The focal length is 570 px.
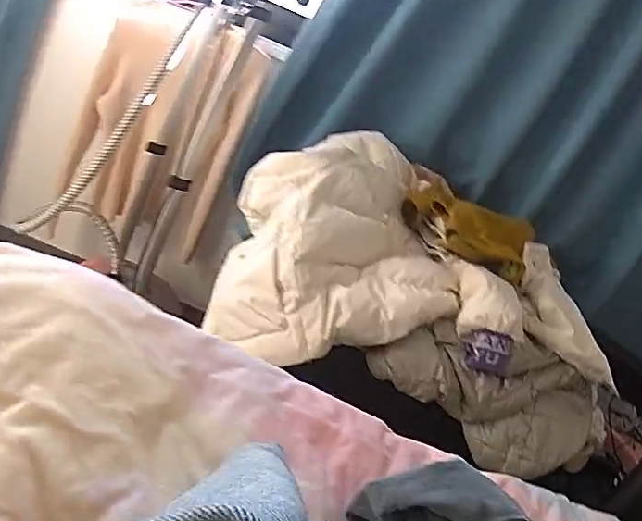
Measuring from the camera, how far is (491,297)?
102.8cm

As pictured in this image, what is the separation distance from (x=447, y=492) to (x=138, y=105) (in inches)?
38.96

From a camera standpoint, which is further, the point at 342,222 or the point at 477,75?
the point at 477,75

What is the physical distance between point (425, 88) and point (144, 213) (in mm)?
769

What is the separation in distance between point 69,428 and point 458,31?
4.153 feet

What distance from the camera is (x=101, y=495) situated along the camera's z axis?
0.326 m

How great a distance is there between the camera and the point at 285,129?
137.7cm

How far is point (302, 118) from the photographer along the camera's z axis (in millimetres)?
1371

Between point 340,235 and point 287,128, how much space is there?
0.454 metres

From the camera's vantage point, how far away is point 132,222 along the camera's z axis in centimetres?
141.4

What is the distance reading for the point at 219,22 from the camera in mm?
1139

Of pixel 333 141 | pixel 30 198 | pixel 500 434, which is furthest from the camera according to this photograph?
pixel 30 198

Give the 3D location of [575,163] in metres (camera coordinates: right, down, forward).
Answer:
(0.673, -0.289, 1.405)

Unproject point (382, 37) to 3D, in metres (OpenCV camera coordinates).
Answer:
(0.148, -0.538, 1.279)

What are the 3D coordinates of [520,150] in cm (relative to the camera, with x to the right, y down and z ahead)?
(51.4, -30.6, 141.0)

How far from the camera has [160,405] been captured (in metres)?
0.419

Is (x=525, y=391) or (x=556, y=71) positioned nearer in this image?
(x=525, y=391)

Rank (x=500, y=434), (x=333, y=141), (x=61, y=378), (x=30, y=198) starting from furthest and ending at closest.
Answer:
(x=30, y=198) > (x=333, y=141) > (x=500, y=434) > (x=61, y=378)

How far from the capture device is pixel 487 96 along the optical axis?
1365mm

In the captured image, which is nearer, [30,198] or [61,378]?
[61,378]

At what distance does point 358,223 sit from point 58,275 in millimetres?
688

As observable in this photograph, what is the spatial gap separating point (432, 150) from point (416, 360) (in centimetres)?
62.2

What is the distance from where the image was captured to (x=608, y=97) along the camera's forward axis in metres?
1.308
